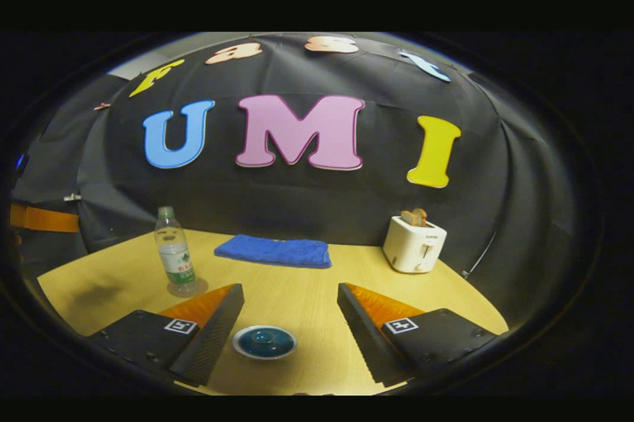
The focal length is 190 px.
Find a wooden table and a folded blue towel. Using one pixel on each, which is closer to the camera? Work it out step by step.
Wooden table: pixel (289, 297), depth: about 37.9 cm
Folded blue towel: pixel (275, 250), depth: about 58.7 cm
Comparison: 37.9 < 58.7
Closer: wooden table
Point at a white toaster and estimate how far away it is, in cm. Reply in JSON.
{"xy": [414, 243], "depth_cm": 42.4}
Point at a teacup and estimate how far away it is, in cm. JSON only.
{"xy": [264, 342], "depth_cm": 22.0}
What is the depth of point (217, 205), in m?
0.660
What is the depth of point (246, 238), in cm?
66.6
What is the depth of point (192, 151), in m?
0.572
